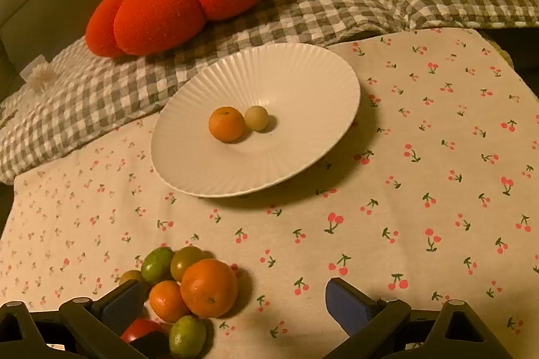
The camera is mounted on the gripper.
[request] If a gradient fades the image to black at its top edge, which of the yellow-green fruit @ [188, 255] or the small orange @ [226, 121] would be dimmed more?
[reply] the small orange
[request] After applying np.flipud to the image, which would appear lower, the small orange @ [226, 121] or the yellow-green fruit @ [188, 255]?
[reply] the small orange
